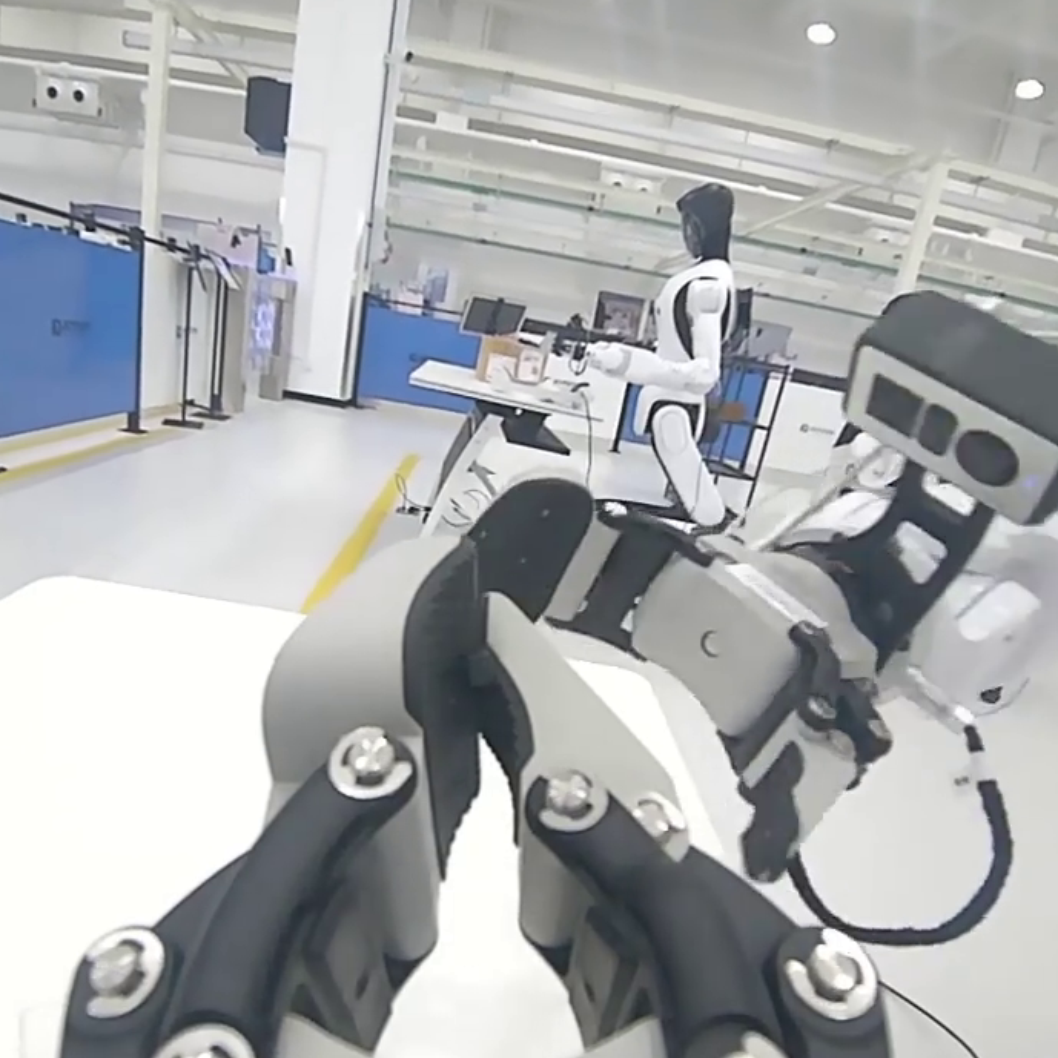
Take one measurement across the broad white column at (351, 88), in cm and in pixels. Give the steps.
True size: about 59.3 cm
Opposite edges: (292, 80), (395, 94)
Size in the image = sqrt((395 - 292)^2 + (94 - 80)^2) = 104 px
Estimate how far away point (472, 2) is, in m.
4.884
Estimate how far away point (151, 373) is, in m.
4.143
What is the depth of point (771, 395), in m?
4.419
